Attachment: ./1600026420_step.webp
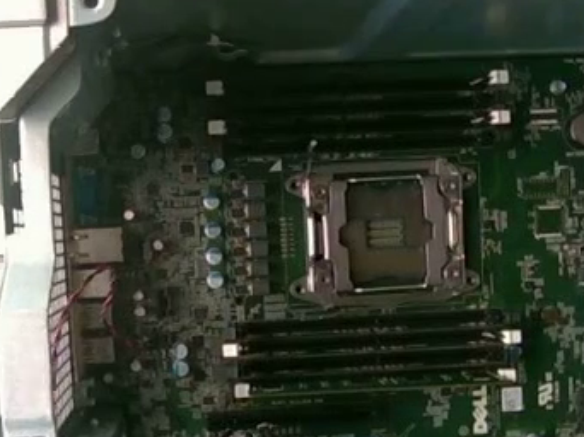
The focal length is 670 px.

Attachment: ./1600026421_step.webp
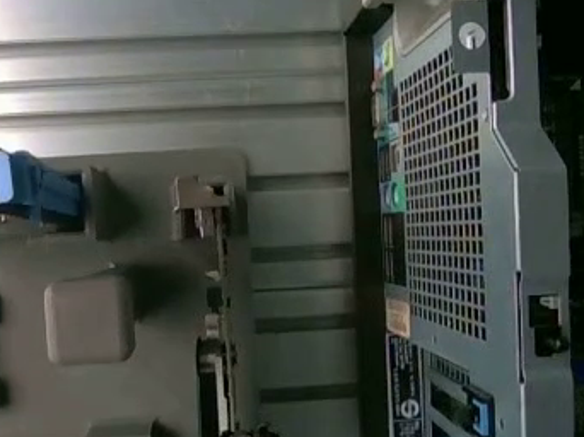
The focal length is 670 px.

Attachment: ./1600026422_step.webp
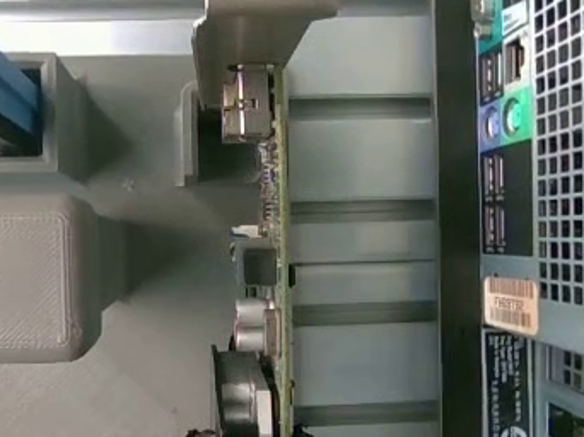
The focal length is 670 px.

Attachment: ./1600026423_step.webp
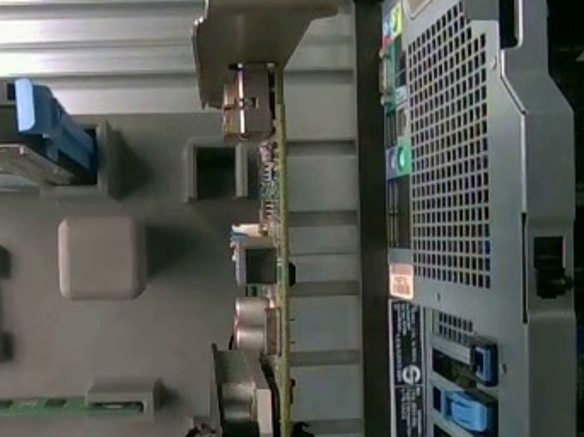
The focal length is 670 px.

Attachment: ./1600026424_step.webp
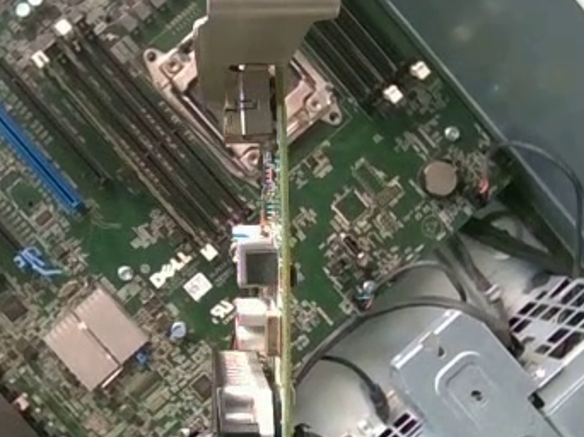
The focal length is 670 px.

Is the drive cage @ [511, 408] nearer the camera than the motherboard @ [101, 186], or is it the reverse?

the drive cage

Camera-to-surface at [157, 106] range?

approximately 379 mm

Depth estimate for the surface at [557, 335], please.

approximately 355 mm

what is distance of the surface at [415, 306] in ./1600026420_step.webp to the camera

approximately 370 mm

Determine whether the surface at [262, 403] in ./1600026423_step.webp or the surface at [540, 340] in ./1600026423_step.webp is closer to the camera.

the surface at [262, 403] in ./1600026423_step.webp

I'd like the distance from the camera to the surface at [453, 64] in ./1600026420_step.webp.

approximately 373 mm

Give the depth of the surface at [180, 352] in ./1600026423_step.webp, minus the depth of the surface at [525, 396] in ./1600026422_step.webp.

112 mm

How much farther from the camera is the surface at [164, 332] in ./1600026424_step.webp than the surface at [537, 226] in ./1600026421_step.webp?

158 mm

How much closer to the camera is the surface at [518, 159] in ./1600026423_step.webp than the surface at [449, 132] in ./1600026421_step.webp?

47 mm

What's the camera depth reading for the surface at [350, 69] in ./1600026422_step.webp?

approximately 268 mm

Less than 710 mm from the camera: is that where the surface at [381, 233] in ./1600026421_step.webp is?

yes

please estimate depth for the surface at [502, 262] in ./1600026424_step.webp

approximately 425 mm

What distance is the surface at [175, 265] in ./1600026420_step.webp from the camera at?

approximately 353 mm

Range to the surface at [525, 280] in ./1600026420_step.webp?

approximately 380 mm

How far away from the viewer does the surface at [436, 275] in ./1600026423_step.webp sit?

approximately 303 mm

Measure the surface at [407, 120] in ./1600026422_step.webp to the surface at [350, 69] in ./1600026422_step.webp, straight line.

approximately 30 mm

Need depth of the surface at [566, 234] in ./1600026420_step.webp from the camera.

approximately 384 mm

